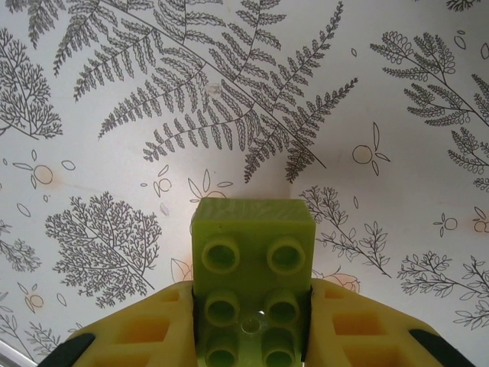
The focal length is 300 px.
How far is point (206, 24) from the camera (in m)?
0.116
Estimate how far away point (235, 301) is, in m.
0.080
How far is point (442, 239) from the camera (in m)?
0.134
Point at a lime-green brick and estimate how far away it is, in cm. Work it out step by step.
Pixel: (254, 245)
Opposite edges: (194, 282), (310, 282)
Apparent size = 310 - 194 = 116 px
Actual size ≈ 3.2 cm
Distance = focal length * actual size / apparent size = 300 * 3.2 / 116 = 8.3 cm
